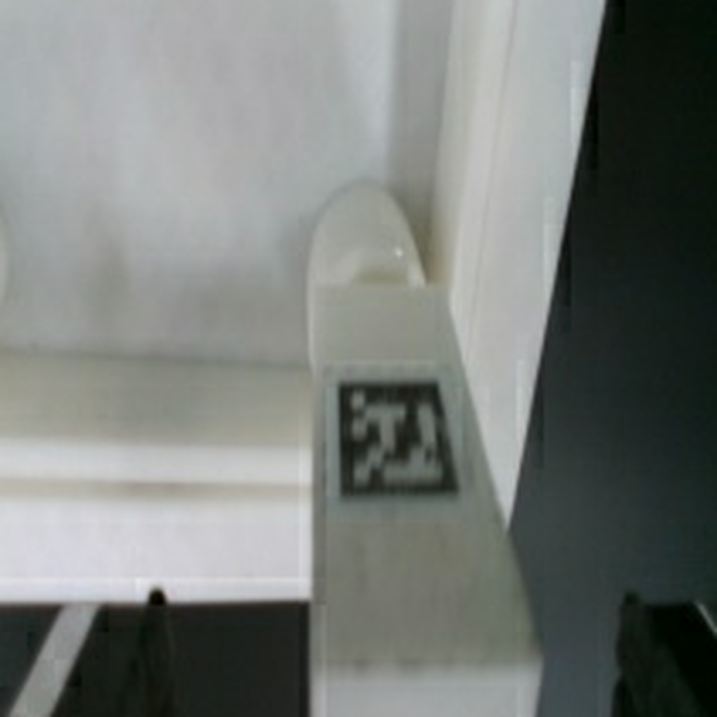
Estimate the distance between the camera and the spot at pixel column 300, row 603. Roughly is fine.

Somewhere near 19 centimeters.

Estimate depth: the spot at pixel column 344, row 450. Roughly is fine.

I'd say 9 centimeters.

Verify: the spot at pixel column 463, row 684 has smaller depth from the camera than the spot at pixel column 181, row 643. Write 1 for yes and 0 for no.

1

